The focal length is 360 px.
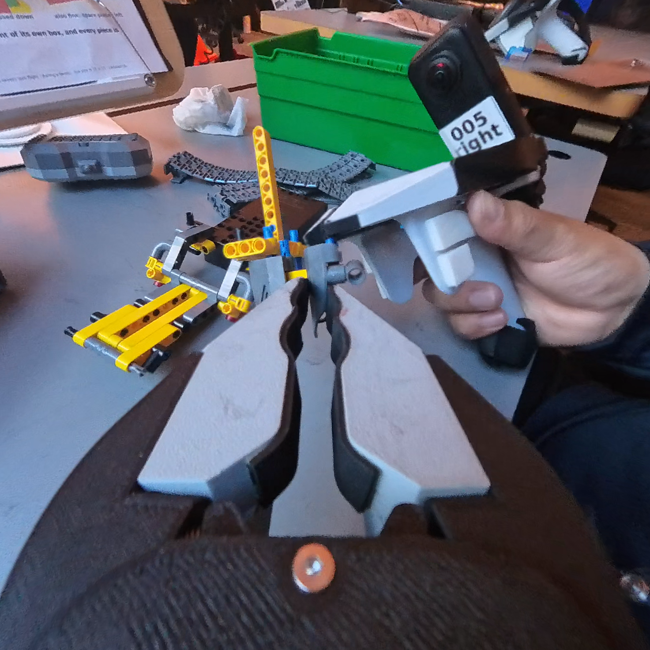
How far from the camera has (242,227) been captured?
0.926ft

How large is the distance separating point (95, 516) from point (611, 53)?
114.7cm

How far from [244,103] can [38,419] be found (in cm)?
43.5

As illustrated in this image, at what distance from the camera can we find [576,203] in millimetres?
432

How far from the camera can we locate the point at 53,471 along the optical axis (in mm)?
165

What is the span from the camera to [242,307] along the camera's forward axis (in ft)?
0.75

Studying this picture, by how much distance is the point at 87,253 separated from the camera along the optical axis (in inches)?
10.80

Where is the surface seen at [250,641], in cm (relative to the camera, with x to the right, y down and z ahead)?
(-0.9, 3.8, 4.4)

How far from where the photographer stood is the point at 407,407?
80mm

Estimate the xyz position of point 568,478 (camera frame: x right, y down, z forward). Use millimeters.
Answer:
(143, 91, 216)

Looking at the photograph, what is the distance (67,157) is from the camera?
310 mm

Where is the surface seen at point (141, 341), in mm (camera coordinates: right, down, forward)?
(-104, 9, 197)

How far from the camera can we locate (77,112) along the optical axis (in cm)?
33.1

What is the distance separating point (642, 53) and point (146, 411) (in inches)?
51.00

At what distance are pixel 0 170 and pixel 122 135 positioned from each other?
130 millimetres

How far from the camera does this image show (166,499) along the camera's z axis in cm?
6.2

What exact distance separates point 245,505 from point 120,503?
0.02 meters
